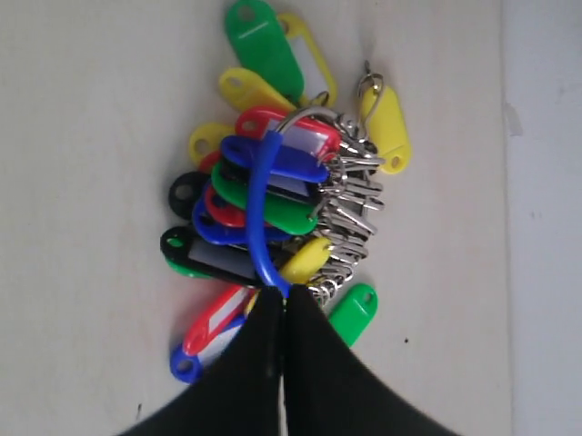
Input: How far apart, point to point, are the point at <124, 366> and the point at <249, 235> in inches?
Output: 3.0 inches.
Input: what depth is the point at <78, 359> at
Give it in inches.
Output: 6.8 inches.
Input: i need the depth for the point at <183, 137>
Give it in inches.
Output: 7.3 inches.
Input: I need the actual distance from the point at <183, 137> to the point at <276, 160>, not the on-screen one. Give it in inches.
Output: 1.6 inches.
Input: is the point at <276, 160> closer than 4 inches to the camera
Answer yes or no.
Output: No.
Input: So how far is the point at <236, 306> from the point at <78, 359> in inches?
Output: 2.5 inches.
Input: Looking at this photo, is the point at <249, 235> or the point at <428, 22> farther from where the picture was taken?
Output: The point at <428, 22>.
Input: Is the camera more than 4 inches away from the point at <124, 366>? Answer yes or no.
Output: Yes.
